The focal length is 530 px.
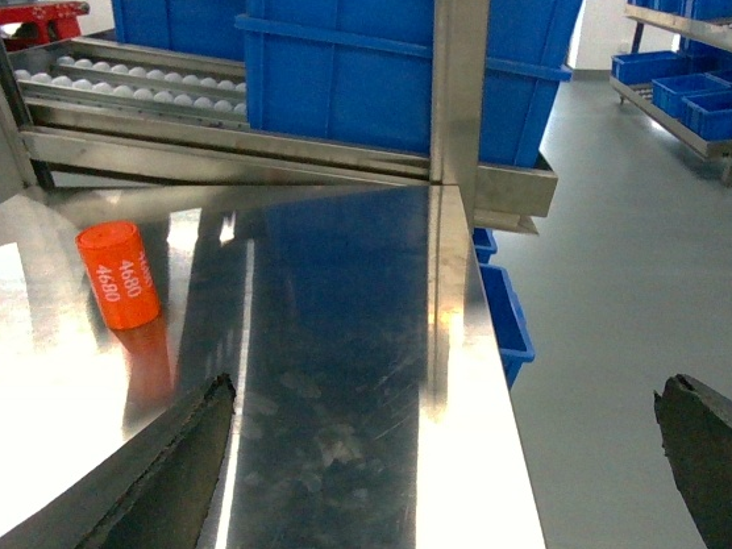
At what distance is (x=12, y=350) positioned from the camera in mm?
451

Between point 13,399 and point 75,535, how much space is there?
40.5 cm

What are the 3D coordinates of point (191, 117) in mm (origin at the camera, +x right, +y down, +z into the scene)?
(-301, -271, 925)

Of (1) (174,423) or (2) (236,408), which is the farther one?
(2) (236,408)

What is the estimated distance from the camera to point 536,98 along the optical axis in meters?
0.752

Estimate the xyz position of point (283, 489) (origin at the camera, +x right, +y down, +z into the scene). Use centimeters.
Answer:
(-5.0, 13.1, 32.4)

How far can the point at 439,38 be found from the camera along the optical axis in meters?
0.647

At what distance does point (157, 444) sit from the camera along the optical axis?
3.26 inches

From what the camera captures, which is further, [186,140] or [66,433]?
[186,140]

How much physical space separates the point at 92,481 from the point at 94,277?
16.14 inches

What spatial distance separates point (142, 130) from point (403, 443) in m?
0.647

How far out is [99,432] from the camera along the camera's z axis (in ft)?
1.215

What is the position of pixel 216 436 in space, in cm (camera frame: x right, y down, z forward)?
(-2.7, 3.0, 9.8)

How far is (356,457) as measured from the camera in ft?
1.124

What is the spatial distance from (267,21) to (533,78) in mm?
381

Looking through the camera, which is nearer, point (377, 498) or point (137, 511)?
point (137, 511)

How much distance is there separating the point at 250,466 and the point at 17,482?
5.59 inches

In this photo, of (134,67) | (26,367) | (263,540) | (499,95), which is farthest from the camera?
(134,67)

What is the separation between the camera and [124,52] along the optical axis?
116.3cm

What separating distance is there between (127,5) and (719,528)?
4.528 ft

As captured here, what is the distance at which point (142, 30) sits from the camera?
119.5 cm

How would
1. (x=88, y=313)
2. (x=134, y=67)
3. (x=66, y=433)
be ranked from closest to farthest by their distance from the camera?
(x=66, y=433) → (x=88, y=313) → (x=134, y=67)

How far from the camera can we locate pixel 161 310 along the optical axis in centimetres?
49.4
